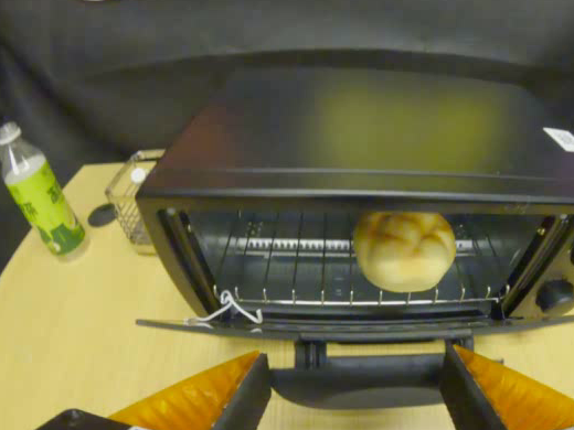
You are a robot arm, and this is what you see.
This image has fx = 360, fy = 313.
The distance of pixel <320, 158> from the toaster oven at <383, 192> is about 4.8cm.
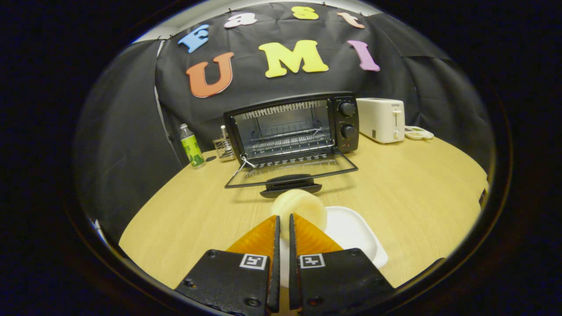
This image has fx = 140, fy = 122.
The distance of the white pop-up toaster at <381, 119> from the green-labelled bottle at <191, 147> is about 66.6cm.
